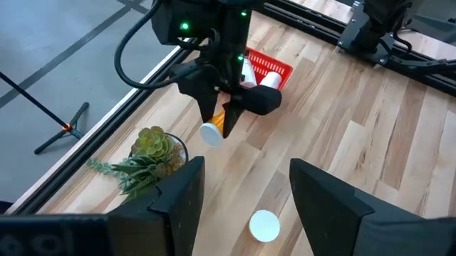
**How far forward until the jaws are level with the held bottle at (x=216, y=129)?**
around 26.3 cm

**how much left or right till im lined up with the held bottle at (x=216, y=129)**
left 3.3 cm

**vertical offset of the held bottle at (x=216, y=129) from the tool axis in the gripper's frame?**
down 7.5 cm

